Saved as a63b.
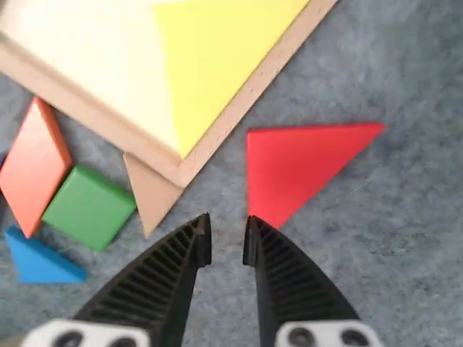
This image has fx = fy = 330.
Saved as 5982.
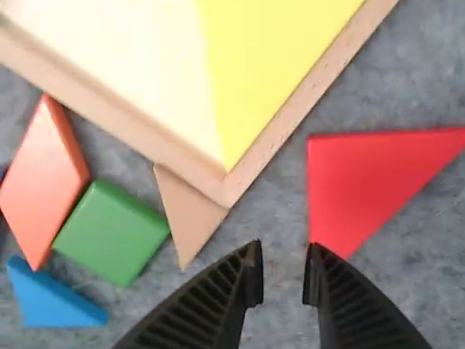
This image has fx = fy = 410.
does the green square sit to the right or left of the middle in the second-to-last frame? Left.
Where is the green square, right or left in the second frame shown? Left.
